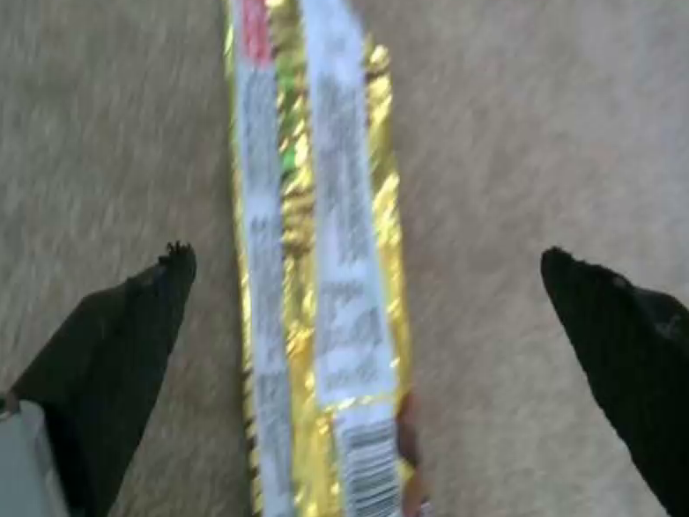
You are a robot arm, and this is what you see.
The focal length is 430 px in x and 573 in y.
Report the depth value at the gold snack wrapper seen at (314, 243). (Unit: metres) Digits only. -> 0.180
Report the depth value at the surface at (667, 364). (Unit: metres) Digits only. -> 0.084
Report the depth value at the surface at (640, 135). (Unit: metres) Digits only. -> 0.340
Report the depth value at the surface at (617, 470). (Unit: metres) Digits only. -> 0.274
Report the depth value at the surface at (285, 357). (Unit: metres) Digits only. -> 0.168
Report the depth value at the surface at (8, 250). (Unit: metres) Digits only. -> 0.133
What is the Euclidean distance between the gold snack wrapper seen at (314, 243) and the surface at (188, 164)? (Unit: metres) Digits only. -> 0.055
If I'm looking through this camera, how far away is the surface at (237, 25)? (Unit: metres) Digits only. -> 0.176
